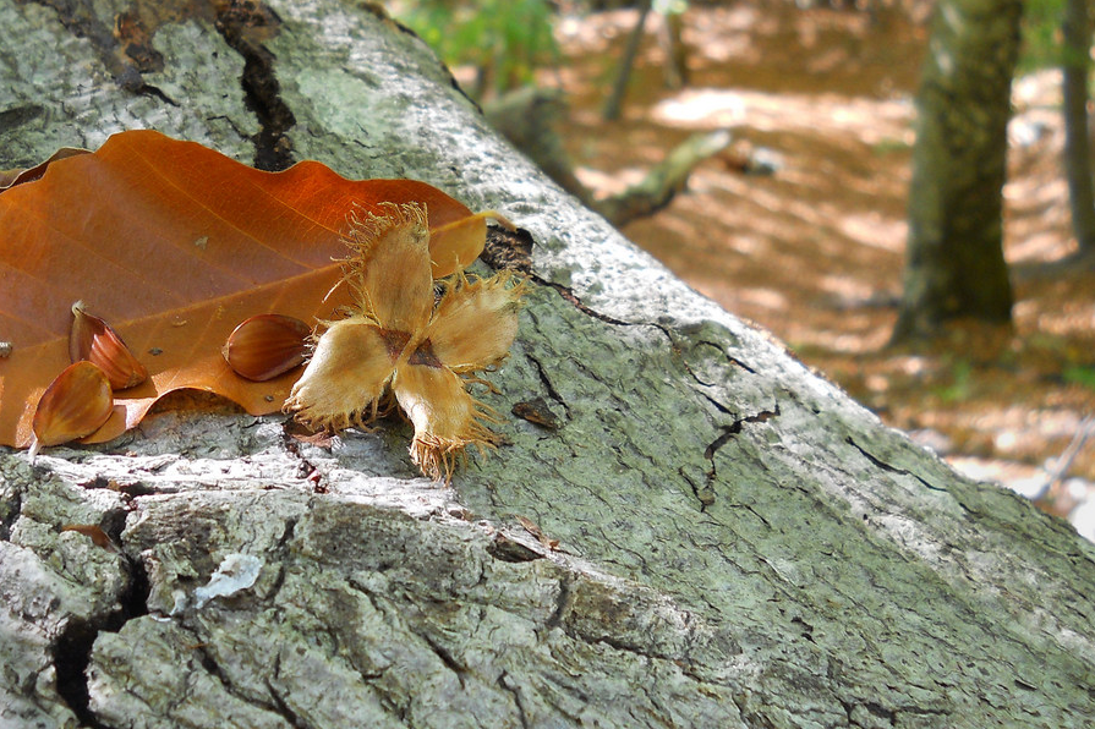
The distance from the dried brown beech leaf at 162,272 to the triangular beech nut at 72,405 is 2.5 cm.
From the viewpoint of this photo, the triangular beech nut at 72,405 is 18.0 cm away.
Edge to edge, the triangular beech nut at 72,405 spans 0.9 cm.
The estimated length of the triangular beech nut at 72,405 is 1.5 cm.
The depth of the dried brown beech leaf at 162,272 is 19.3 cm.
